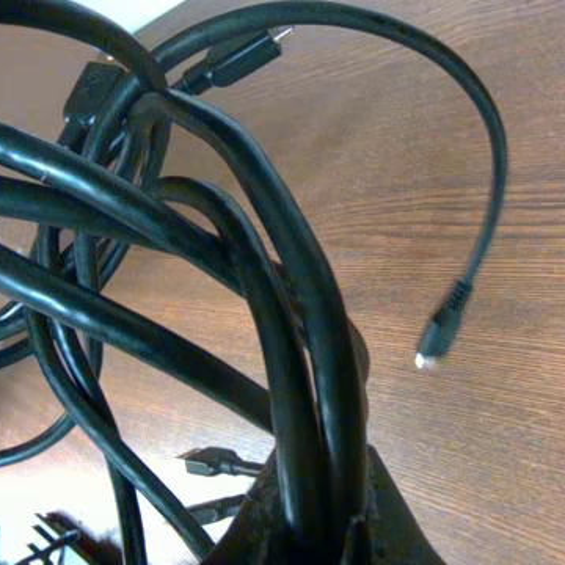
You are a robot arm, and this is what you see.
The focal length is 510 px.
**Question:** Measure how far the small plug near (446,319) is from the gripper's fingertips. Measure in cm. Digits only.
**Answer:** 25.5

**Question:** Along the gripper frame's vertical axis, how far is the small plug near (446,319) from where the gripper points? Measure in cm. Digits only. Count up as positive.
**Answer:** -9.2

